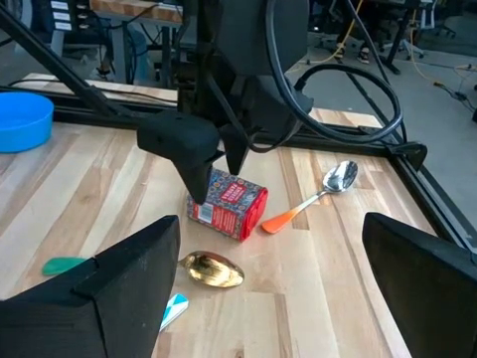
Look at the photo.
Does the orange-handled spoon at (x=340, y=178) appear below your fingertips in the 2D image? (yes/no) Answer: No
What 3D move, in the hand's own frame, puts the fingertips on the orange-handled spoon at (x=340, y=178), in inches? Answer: right 4.9, down 4.5, forward 14.1
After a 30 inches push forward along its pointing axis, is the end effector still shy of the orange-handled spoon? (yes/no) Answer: No
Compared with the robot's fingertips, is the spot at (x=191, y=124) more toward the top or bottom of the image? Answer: Top
